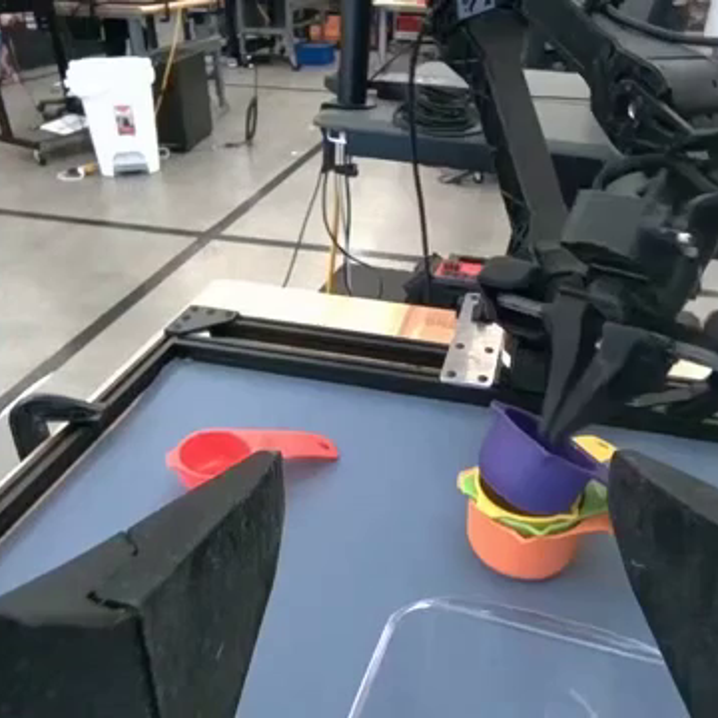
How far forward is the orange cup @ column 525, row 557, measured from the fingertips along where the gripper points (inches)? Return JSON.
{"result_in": 10.3}
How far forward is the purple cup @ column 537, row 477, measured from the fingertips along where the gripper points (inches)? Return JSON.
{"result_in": 10.4}
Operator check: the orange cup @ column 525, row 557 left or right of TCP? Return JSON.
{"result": "right"}
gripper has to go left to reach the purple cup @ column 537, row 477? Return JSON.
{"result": false}
